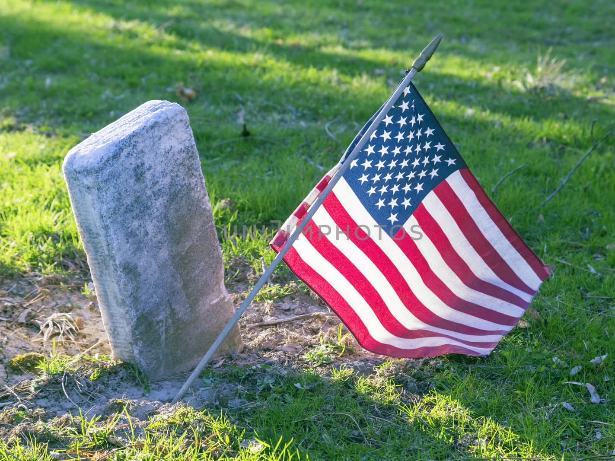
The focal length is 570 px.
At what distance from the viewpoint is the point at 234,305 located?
369cm

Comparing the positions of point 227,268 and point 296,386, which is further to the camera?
point 227,268

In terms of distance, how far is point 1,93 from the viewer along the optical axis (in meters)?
6.87

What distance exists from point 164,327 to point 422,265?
142cm

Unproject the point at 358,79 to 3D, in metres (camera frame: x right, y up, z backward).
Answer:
(0.67, 1.97, -7.39)

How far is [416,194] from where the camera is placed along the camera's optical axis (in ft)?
9.98

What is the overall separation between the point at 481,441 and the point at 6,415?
86.3 inches

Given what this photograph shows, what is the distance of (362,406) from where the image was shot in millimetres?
2840

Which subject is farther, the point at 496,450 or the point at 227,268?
the point at 227,268

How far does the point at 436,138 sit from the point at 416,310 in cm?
96

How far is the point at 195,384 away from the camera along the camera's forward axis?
2931mm

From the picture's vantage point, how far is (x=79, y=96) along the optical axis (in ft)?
22.0

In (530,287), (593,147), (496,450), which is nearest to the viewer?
(496,450)

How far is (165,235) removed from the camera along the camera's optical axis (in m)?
2.76

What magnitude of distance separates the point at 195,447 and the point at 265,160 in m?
3.31

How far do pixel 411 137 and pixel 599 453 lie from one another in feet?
5.73

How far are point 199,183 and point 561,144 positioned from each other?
444 cm

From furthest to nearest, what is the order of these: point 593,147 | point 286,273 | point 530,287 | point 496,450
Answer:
point 593,147 → point 286,273 → point 530,287 → point 496,450

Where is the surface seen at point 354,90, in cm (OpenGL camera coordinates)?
(58, 174, -702)

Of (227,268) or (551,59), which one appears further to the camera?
(551,59)

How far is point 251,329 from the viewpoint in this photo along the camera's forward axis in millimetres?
3498

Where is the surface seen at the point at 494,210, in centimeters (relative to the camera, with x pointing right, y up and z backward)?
(107, 11, -322)

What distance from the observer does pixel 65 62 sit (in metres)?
7.65
